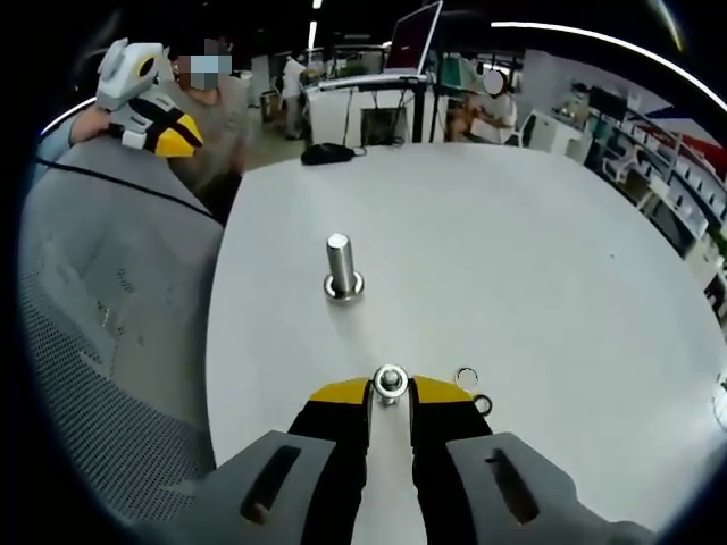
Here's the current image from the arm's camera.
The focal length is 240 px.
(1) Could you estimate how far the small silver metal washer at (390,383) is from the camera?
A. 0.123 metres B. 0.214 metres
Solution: A
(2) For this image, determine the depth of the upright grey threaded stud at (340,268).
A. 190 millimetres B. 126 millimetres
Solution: A
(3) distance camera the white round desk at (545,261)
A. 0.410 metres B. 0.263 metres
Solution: B
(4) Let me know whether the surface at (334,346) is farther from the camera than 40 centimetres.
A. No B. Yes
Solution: A
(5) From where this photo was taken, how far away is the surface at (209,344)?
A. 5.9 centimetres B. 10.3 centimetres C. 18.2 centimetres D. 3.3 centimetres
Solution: C
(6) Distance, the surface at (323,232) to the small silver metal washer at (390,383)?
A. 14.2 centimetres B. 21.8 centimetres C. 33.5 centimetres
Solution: B
